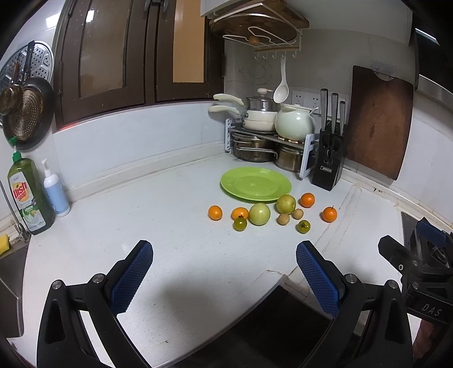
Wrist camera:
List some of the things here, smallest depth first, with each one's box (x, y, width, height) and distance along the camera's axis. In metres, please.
green round fruit: [297, 220, 14, 14]; 0.348 m
green round fruit: [233, 216, 14, 15]; 0.362 m
green round fruit: [248, 203, 23, 23]; 0.369 m
orange fruit: [322, 207, 15, 16]; 0.374 m
orange fruit: [231, 207, 18, 13]; 0.385 m
orange fruit: [208, 205, 15, 16]; 0.391 m
green round fruit: [276, 194, 20, 21]; 0.395 m
orange fruit: [300, 193, 15, 15]; 0.429 m
black knife block: [311, 130, 34, 61]; 0.513 m
green plate: [220, 167, 72, 35]; 0.553 m
white ladle: [273, 54, 16, 50]; 0.605 m
stainless steel pot: [275, 144, 28, 28]; 0.638 m
stainless steel pot: [231, 132, 46, 31]; 0.673 m

